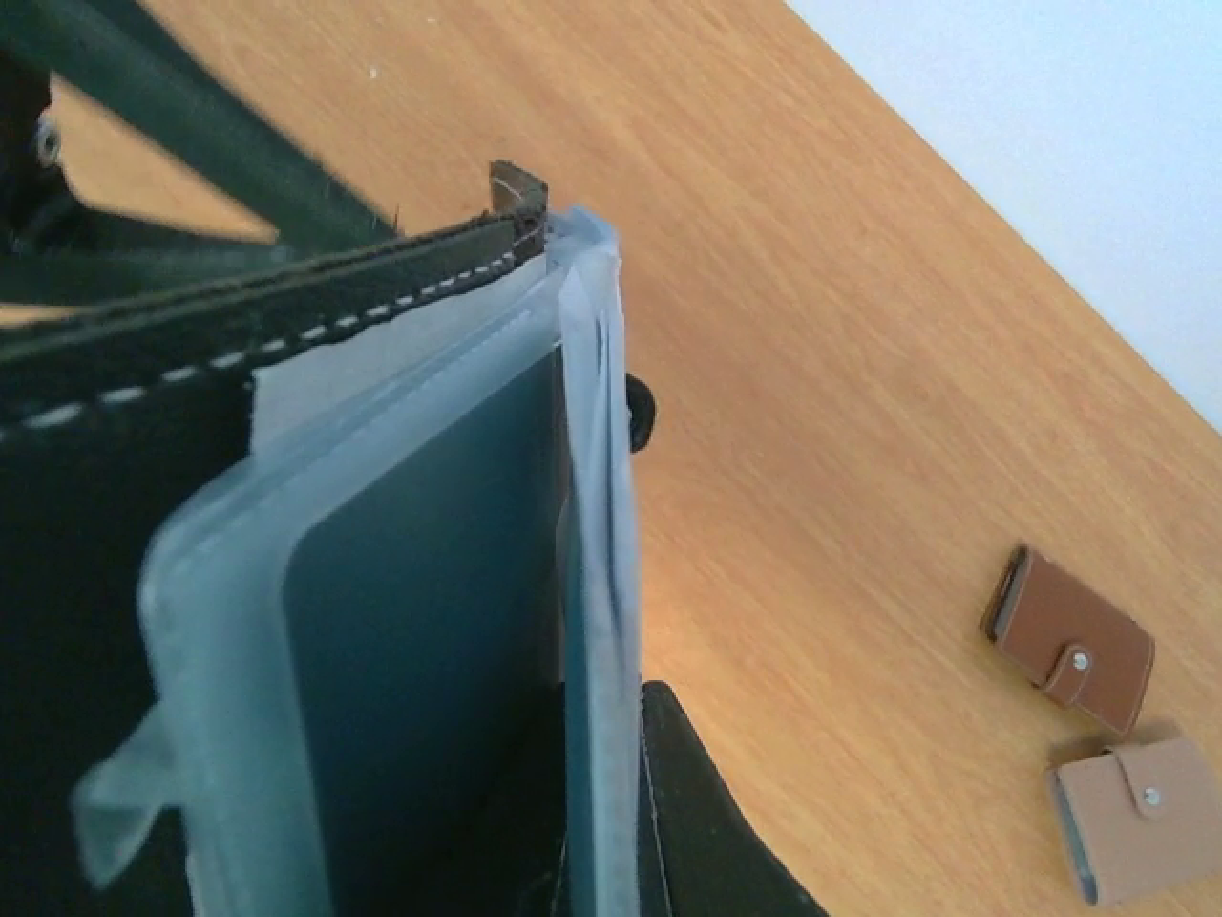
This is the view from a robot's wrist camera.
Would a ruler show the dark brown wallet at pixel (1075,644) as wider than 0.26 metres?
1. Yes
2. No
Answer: 2
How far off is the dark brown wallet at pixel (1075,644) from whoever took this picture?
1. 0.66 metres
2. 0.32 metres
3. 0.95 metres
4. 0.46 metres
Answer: 4
